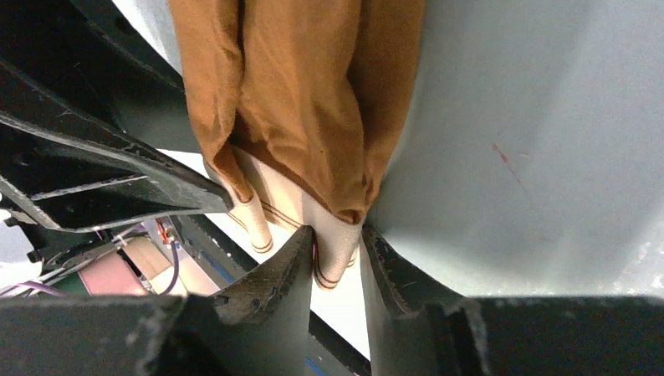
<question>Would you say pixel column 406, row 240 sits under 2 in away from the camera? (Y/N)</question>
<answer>N</answer>
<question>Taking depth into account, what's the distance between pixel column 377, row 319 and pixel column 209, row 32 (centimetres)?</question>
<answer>Roughly 9.7 cm.</answer>
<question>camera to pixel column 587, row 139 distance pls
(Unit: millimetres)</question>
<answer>It's 72 mm away.</answer>
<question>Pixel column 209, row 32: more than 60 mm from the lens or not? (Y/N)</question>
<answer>Y</answer>
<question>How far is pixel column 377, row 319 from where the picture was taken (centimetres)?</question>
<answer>It's 8.5 cm away.</answer>
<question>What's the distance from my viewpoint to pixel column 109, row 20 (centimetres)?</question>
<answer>Somewhere near 16.1 cm.</answer>
